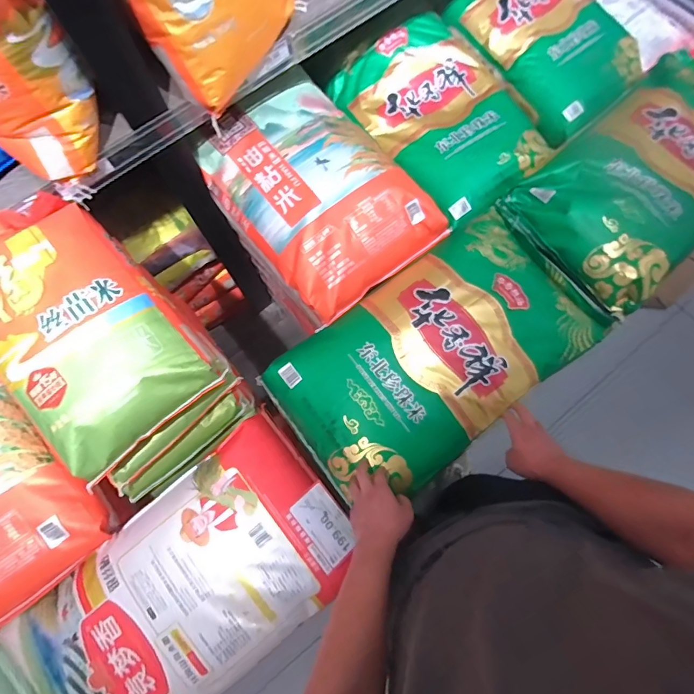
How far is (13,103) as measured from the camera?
1.889 feet

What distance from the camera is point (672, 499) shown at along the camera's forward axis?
0.440 m

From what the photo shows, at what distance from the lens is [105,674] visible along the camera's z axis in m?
0.694

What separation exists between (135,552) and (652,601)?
2.531ft

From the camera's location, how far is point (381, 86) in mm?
1016

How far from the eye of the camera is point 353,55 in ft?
3.347

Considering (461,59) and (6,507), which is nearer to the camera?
(6,507)

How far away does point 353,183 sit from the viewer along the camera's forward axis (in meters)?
0.852

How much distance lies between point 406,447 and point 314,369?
23.0 centimetres

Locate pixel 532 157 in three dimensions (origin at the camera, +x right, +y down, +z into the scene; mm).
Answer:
(433, -442, 967)

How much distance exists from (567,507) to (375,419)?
0.338m

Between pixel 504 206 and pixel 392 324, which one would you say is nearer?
pixel 392 324

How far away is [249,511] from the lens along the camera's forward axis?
762 mm

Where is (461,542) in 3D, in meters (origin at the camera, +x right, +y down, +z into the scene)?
(0.144, 0.247, 0.523)

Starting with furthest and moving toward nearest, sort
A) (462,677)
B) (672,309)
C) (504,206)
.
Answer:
(672,309) → (504,206) → (462,677)

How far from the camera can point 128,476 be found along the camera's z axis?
2.463 feet

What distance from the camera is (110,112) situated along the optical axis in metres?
0.712

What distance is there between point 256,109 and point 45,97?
0.401 meters

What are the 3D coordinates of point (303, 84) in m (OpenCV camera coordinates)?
(-0.098, -0.587, 0.925)

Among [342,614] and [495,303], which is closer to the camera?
[342,614]

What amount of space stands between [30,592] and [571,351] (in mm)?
1121

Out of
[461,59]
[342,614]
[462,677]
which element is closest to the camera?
[462,677]

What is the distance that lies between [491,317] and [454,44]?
72.1cm
